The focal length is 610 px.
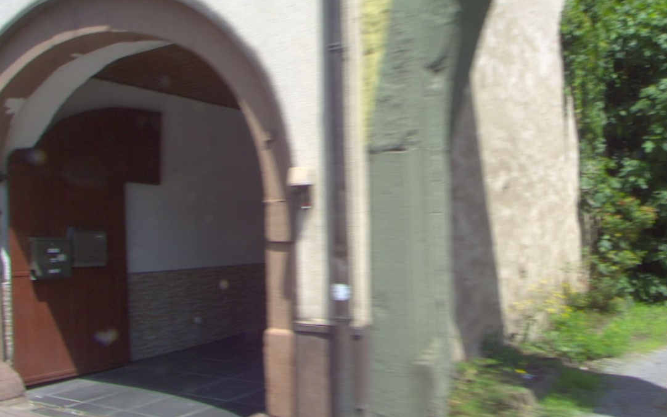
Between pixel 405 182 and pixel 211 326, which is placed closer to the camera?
pixel 405 182

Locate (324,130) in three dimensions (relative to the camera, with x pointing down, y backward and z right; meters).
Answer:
(-0.43, -3.58, -0.04)

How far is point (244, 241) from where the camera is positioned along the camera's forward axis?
9.05 m

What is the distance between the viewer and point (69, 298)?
6793mm

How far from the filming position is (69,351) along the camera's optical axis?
6.73m

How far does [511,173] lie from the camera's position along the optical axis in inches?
222

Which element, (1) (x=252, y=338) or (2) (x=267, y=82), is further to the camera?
(1) (x=252, y=338)

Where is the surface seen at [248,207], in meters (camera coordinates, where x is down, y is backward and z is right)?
(0.00, -9.19, -1.22)

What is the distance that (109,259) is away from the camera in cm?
721

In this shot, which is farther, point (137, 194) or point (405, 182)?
point (137, 194)

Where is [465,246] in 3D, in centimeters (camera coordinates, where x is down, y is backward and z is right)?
(28, -462, 103)

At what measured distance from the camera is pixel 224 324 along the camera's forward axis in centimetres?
864

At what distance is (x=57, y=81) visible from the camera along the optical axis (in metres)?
6.03

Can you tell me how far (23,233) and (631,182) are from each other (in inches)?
309

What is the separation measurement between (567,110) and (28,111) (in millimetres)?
6160

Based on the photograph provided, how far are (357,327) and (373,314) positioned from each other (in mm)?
124

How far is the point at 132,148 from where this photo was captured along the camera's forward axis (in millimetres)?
7542

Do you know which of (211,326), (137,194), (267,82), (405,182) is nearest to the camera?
(405,182)

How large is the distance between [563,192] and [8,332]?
641 cm

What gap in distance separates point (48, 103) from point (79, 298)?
6.48ft

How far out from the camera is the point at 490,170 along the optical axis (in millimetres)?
5160

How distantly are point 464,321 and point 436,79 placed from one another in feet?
6.44

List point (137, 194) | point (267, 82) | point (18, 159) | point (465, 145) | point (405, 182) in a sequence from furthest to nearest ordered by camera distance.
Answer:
point (137, 194) > point (18, 159) > point (465, 145) > point (267, 82) > point (405, 182)
